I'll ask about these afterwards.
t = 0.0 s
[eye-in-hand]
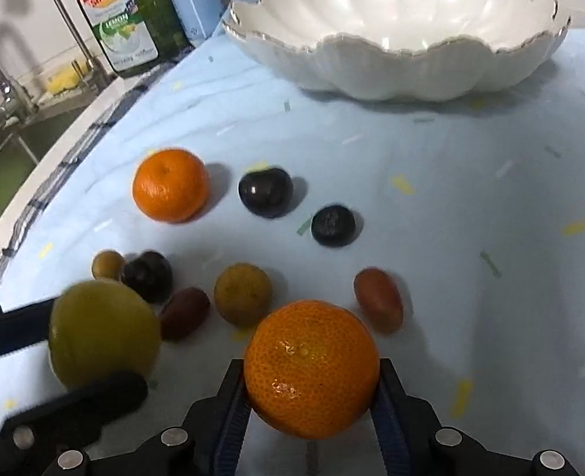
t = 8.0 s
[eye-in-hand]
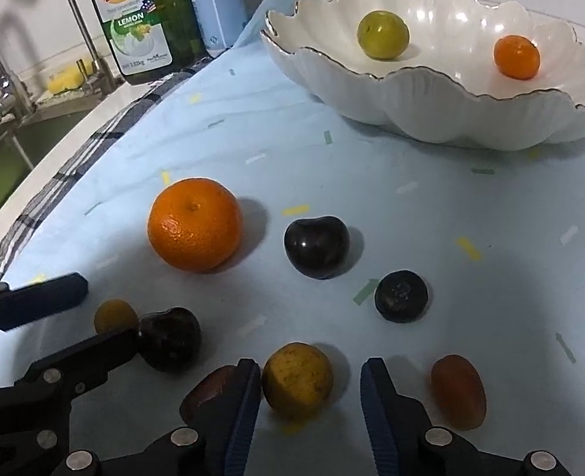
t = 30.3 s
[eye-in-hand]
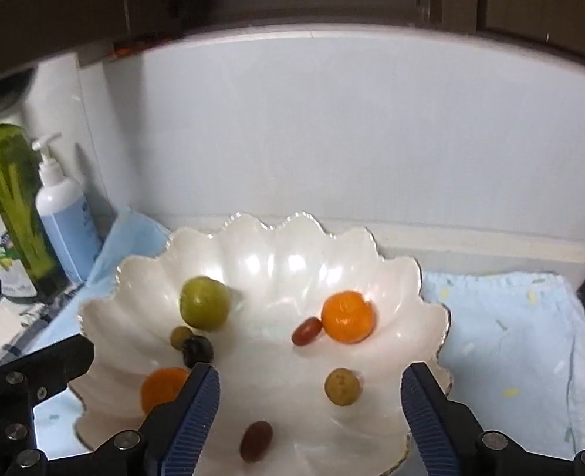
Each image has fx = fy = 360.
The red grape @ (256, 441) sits 21.1 centimetres from the camera.
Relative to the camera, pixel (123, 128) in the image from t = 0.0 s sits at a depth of 30.9 centimetres.
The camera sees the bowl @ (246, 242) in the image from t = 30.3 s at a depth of 35.7 centimetres.
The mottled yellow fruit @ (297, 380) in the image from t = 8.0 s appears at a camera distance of 11.4 centimetres.
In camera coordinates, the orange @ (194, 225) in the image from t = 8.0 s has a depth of 15.7 centimetres.
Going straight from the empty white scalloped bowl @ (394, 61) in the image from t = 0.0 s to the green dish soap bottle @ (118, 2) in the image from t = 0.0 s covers 36.8 centimetres.
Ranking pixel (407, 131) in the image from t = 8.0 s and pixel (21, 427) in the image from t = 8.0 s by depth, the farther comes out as pixel (407, 131) in the image from t = 8.0 s.
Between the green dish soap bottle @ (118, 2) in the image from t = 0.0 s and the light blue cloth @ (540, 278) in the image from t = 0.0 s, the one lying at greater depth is the green dish soap bottle.
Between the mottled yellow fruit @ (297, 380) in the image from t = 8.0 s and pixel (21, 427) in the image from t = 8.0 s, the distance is 9.7 centimetres.
